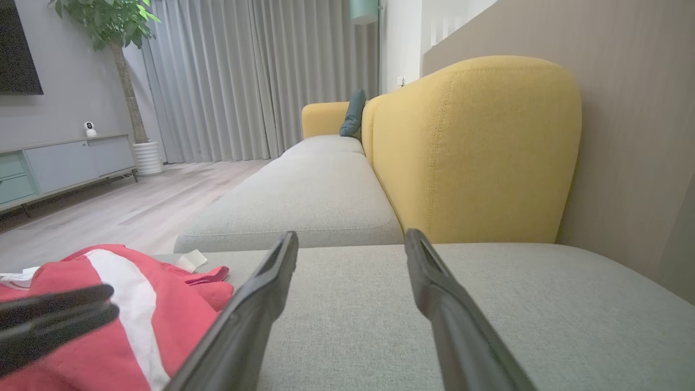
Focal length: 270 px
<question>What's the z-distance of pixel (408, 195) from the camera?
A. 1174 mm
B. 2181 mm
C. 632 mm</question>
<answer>C</answer>
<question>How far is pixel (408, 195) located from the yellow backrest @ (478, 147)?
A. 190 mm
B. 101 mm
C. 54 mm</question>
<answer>A</answer>
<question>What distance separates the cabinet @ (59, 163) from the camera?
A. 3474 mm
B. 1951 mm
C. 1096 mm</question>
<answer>B</answer>
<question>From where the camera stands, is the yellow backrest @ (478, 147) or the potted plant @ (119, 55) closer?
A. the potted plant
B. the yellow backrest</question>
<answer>B</answer>
